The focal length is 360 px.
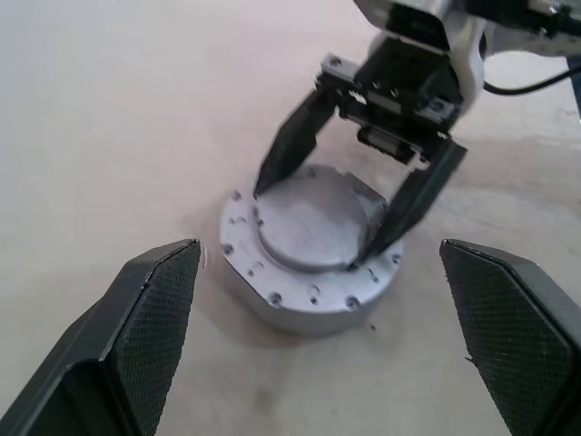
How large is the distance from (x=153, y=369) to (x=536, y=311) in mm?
73

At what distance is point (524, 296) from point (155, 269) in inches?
2.88

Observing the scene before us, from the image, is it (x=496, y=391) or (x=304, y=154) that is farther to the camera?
(x=304, y=154)

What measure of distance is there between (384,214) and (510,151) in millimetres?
157

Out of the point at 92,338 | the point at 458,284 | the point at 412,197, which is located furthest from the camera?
the point at 412,197

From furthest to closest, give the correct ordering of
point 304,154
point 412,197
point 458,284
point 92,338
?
point 304,154
point 412,197
point 458,284
point 92,338

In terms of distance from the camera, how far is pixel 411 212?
0.160 metres

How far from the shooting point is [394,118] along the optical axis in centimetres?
18.3

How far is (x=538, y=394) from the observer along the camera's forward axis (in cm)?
6.3

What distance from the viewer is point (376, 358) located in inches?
6.78

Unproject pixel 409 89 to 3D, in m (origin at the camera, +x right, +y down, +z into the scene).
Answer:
(0.053, -0.059, 0.160)

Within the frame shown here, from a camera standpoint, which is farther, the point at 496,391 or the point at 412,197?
the point at 412,197

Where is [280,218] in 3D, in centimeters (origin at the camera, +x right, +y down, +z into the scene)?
(-0.6, -0.1, 18.2)

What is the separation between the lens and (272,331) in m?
0.179

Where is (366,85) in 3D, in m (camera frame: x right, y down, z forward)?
(0.035, -0.063, 0.168)

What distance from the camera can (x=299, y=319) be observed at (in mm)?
164

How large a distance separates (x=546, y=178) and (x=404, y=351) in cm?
17.0

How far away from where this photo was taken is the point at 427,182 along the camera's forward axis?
0.162 meters

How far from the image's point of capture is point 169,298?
0.264 feet

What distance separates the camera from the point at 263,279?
164 mm

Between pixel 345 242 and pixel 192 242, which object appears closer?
pixel 192 242

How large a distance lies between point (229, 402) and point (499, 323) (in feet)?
0.410

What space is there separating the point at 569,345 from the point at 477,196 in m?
0.192
